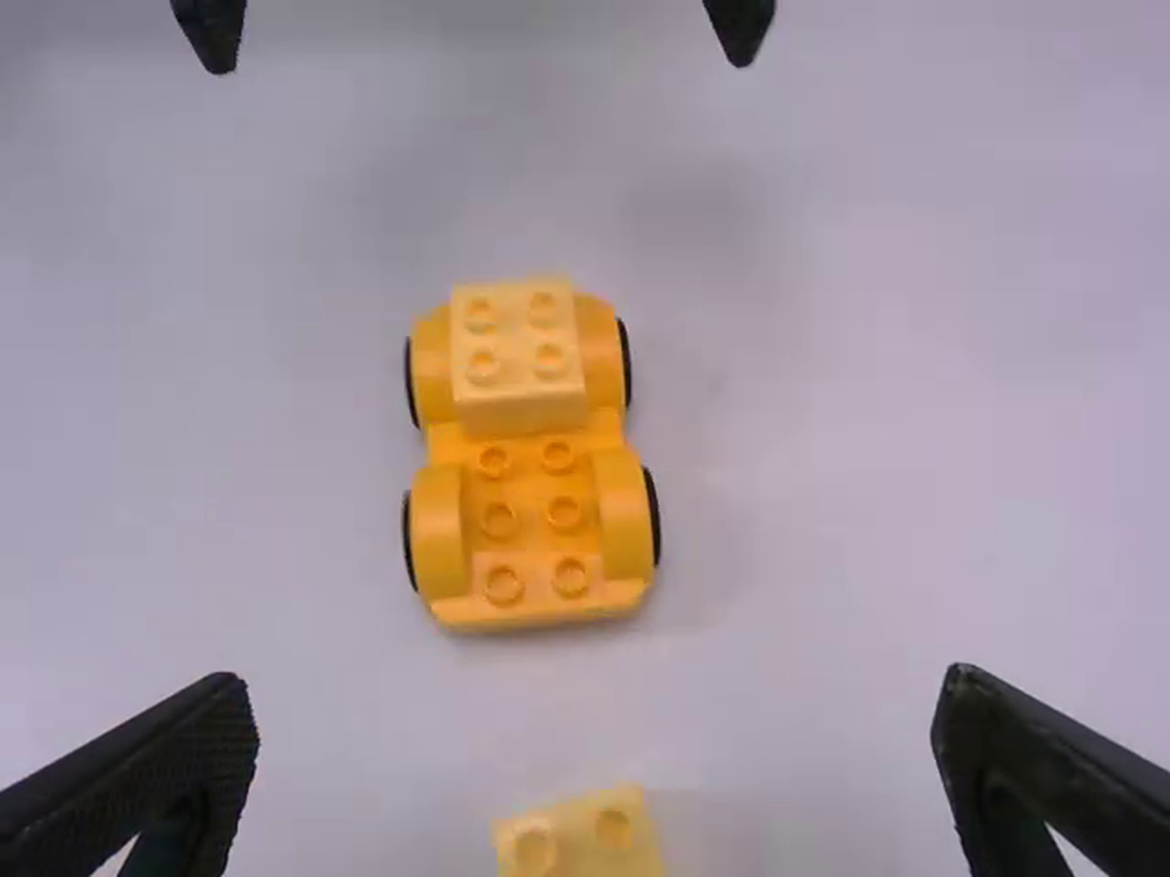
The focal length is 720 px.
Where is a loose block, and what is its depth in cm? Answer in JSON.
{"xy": [580, 837], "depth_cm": 14.5}
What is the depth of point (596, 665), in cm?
18.0
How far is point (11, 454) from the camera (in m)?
0.208
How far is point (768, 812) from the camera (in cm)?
16.4
